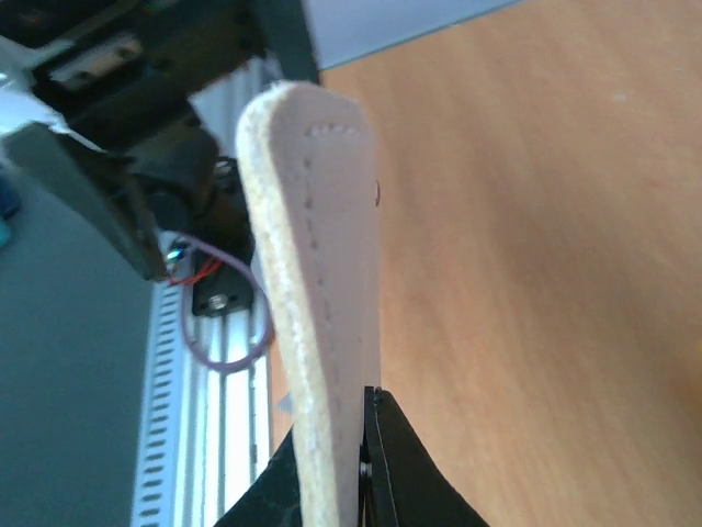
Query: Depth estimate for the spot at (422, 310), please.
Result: 383 mm
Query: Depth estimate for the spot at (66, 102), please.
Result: 193 mm
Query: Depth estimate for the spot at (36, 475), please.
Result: 414 mm
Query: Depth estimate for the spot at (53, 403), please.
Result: 449 mm
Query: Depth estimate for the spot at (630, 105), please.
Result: 421 mm
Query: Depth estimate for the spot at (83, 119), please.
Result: 199 mm
